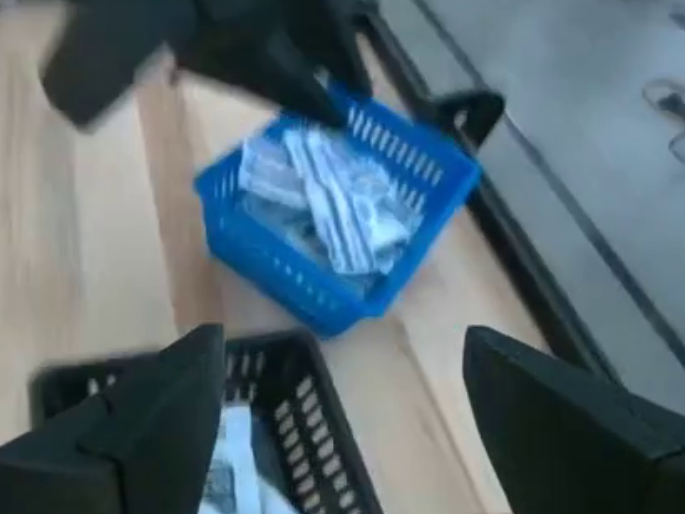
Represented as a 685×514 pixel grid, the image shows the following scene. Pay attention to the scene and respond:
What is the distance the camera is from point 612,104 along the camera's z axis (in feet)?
9.159

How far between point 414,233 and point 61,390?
213 millimetres

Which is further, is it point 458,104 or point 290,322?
point 458,104

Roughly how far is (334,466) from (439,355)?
12.6 cm

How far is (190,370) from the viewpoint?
8.2 centimetres

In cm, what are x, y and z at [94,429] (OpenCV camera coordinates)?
(-2.9, 2.0, 6.2)

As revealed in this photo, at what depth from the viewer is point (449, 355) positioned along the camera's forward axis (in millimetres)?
324

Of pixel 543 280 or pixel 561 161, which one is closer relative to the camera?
pixel 543 280

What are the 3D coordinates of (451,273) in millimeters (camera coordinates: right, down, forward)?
(71, 11, 368)

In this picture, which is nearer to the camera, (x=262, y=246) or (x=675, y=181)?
(x=262, y=246)

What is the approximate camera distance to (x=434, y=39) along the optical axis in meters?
2.607

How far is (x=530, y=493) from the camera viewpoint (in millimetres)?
85

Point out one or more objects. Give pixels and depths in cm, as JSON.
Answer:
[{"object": "black basket", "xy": [293, 402], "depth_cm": 23.7}]

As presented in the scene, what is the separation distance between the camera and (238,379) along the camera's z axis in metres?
0.235

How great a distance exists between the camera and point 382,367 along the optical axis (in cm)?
30.3

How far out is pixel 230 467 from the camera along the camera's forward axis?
22.6cm

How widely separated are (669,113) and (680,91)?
276 mm

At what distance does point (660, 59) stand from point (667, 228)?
1.648 metres
